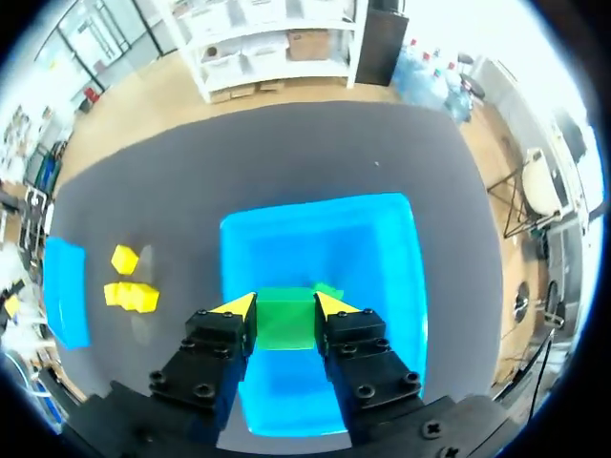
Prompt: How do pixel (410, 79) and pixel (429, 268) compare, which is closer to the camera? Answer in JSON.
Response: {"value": "pixel (429, 268)"}

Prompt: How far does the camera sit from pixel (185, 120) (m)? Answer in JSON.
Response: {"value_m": 1.262}

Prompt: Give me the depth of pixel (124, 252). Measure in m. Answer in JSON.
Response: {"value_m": 0.226}

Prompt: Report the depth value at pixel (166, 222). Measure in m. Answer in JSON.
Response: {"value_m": 0.255}

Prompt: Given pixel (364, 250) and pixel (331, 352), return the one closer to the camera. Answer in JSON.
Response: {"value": "pixel (331, 352)"}

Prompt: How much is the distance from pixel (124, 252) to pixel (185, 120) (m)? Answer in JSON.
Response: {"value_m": 1.456}

